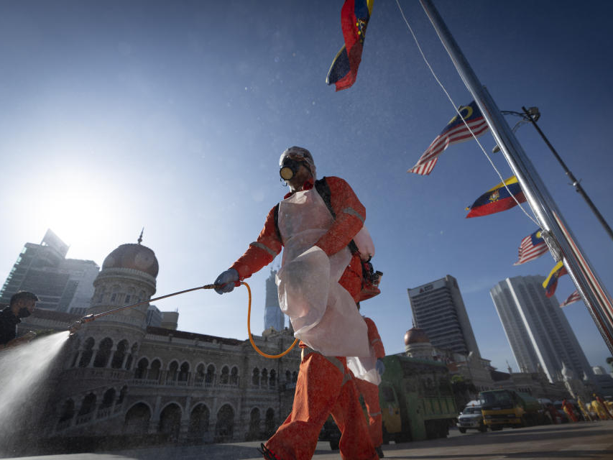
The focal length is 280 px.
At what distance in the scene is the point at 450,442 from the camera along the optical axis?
17.5 feet

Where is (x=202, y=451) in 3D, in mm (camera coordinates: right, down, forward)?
(-2781, 5967, 7731)

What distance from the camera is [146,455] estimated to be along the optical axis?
791 cm

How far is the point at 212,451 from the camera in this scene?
7629 millimetres

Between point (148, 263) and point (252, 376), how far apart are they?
13532mm

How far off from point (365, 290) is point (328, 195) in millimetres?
847

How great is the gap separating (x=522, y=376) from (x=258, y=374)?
159 feet

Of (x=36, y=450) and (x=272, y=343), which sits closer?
(x=36, y=450)

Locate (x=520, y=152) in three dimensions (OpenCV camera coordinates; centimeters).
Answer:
(175, -63, 227)

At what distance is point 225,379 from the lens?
2476 cm

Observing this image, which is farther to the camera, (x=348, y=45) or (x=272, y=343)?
(x=272, y=343)

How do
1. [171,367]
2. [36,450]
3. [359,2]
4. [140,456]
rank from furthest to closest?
1. [171,367]
2. [36,450]
3. [140,456]
4. [359,2]

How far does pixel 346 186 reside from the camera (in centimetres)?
194

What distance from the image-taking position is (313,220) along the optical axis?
181cm

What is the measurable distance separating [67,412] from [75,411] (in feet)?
3.40

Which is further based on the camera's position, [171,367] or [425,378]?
[171,367]

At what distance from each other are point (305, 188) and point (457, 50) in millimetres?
2517

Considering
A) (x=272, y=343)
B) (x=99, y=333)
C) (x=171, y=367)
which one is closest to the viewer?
(x=99, y=333)

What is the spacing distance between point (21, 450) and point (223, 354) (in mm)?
12921

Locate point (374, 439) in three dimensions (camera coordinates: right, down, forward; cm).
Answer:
(63, 191, 258)

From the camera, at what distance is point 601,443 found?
2606 millimetres

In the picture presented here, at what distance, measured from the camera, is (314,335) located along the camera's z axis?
1411 mm

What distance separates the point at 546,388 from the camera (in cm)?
4828
